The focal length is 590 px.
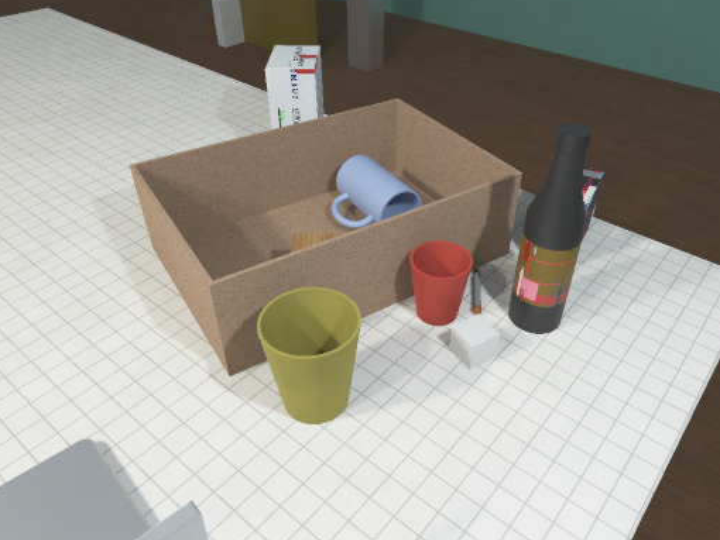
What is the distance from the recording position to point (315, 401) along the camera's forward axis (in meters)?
0.53

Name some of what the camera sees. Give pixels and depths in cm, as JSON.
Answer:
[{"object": "mug", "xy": [372, 192], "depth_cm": 77.5}, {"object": "cup", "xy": [305, 334], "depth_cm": 58.1}, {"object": "cube", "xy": [475, 341], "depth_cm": 59.2}]

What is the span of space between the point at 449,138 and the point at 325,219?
20.2cm

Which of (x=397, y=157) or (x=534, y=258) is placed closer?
(x=534, y=258)

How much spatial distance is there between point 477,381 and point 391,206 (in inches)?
12.53

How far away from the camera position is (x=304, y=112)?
860 millimetres

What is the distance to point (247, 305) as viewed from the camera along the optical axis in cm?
57.3

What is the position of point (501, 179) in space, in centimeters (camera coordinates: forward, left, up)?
(67.6, -16.5, 10.5)

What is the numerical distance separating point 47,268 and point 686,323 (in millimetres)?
762

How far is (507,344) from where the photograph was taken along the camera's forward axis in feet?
2.09

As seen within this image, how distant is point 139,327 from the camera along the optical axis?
670mm

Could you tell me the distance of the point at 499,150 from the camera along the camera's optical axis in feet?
7.48

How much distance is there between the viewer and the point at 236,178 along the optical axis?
0.79m

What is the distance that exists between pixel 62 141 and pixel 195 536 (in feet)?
3.06

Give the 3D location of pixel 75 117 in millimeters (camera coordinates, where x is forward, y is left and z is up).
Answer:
(1098, 507, 275)

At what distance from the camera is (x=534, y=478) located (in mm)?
511
